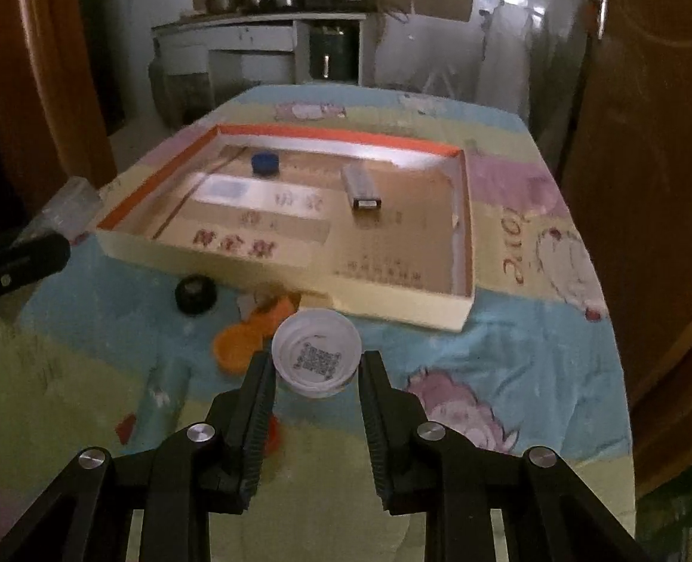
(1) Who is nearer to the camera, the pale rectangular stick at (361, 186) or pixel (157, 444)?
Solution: pixel (157, 444)
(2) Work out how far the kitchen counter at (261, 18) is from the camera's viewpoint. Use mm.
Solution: 1391 mm
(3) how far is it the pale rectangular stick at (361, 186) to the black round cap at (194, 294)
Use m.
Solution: 0.175 m
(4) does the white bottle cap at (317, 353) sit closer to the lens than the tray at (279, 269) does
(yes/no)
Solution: yes
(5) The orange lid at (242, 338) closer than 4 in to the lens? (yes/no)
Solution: no
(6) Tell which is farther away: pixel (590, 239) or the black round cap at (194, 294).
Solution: pixel (590, 239)
